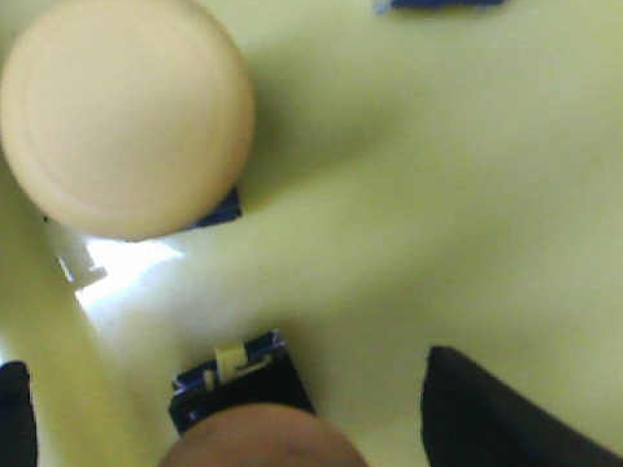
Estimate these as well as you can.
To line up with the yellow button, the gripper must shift left.
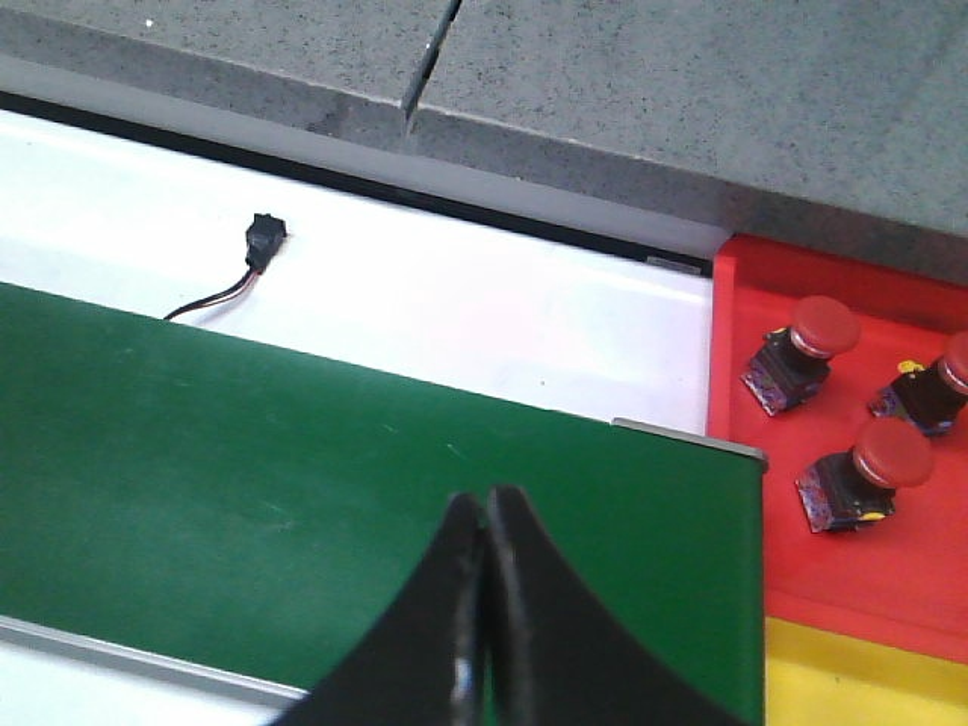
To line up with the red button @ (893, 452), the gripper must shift right.
